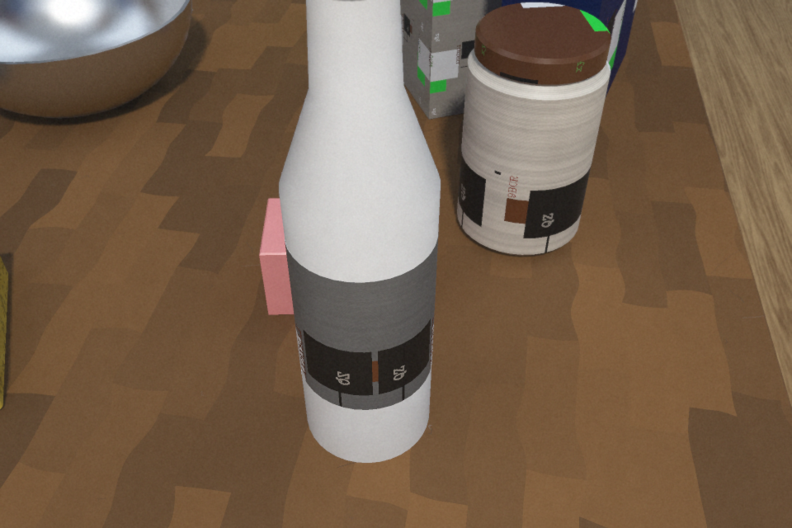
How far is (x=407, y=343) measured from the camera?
309 mm

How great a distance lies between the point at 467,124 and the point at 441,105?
149mm

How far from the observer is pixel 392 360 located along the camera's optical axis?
31.0 centimetres

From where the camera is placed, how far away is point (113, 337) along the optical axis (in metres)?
0.413

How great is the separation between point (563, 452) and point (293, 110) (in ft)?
1.131

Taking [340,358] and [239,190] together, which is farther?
[239,190]

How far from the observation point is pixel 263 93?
60.5 centimetres

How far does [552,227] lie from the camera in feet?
1.455

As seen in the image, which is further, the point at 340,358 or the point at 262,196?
the point at 262,196

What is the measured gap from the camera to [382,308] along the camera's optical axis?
0.947ft

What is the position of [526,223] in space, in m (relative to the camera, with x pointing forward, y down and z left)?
(0.439, -0.023, -0.075)

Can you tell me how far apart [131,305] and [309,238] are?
0.201 m

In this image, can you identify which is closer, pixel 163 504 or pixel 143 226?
pixel 163 504

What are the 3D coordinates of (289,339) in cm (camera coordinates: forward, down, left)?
(41.2, 4.1, 5.7)

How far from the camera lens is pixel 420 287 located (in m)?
0.294

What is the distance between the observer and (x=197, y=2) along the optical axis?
73.2 centimetres

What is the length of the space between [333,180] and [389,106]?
0.031 metres
